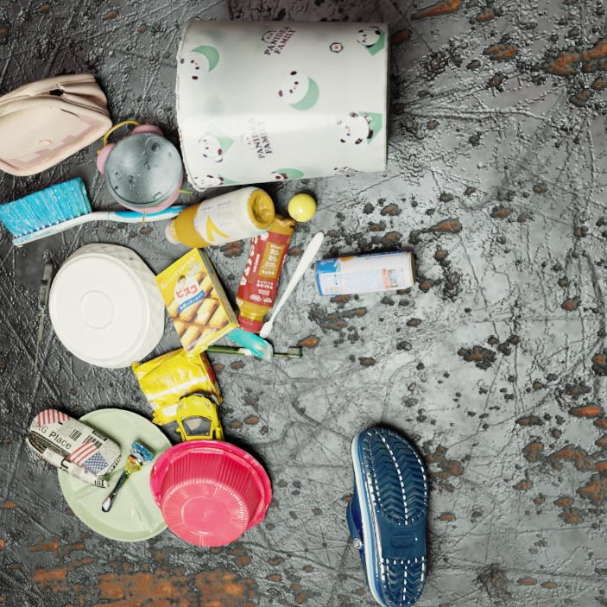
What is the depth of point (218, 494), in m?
1.177
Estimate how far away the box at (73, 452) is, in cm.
129.7
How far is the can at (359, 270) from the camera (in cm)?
111.2
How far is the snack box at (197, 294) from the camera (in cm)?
119.4
